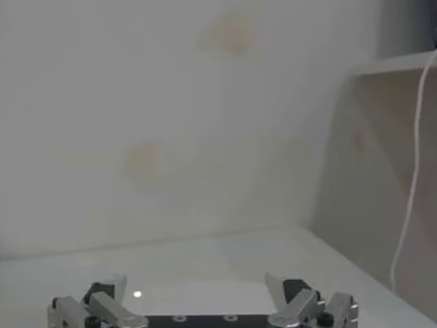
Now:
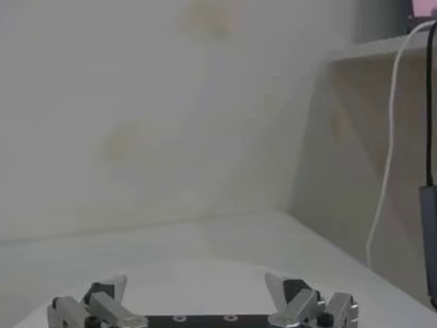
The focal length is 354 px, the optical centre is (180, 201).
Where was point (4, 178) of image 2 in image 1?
[29, 194]
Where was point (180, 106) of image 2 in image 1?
[200, 124]
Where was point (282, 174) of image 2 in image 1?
[303, 190]
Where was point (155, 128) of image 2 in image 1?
[176, 145]
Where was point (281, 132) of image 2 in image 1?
[302, 148]
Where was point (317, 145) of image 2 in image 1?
[340, 161]
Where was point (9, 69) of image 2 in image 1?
[35, 89]
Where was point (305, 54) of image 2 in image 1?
[327, 70]
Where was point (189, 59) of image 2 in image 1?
[209, 77]
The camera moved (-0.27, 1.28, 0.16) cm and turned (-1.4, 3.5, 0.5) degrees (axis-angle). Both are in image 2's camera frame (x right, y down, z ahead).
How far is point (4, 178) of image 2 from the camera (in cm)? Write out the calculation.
In image 1: (29, 194)
Lens distortion: small
With the camera's turn undone = (29, 194) rotated by (1.4, -3.5, -0.5) degrees = (3, 186)
Disparity in y = 186 - 178 = 8 px, too small to triangulate
Estimated depth: about 52.6 cm
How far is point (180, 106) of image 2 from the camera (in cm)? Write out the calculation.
In image 1: (200, 124)
Lens distortion: small
With the camera's turn undone = (200, 124) rotated by (1.4, -3.5, -0.5) degrees = (178, 115)
Disparity in y = 115 - 106 = 9 px, too small to triangulate
Estimated depth: about 54.9 cm
